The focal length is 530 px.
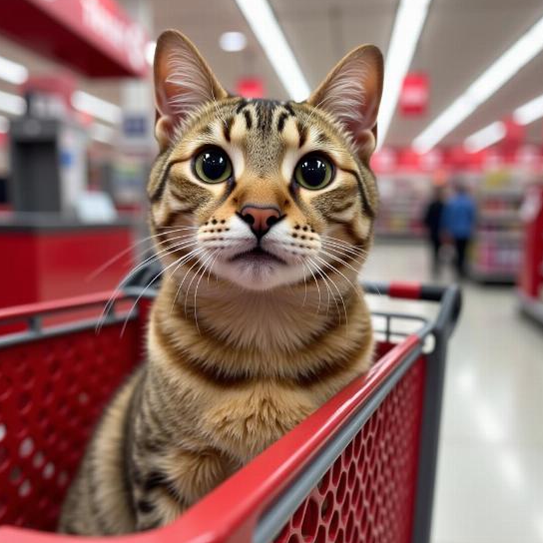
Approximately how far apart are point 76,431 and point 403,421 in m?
0.82

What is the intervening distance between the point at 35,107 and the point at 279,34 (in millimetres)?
3727

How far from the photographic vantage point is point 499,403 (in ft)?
9.28

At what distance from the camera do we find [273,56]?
25.6 feet

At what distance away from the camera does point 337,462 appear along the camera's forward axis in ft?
2.12

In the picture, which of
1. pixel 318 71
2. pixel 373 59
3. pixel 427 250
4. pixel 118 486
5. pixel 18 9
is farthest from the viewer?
pixel 427 250

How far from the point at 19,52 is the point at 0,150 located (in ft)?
24.6

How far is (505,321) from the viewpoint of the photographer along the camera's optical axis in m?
4.99

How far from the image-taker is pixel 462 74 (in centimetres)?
847

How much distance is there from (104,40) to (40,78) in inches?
279

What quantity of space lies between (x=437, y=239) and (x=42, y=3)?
722 centimetres

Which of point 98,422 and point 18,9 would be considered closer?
point 98,422

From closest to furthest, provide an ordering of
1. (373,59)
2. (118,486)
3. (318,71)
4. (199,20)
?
(373,59)
(118,486)
(199,20)
(318,71)

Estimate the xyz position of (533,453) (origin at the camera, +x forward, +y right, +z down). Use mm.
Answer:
(2267, 1135, 789)

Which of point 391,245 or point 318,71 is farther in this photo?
point 391,245

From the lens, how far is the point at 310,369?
2.87 feet

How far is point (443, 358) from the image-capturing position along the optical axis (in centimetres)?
117

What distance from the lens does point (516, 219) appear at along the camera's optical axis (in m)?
7.60

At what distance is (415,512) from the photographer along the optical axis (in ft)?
3.98

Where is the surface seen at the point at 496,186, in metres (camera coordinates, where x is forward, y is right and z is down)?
(7.79, 3.33, -1.26)

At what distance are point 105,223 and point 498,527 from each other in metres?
2.46

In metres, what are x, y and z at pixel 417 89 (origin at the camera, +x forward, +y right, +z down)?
(7.54, 2.09, -2.60)

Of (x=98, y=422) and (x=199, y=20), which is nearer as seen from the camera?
(x=98, y=422)
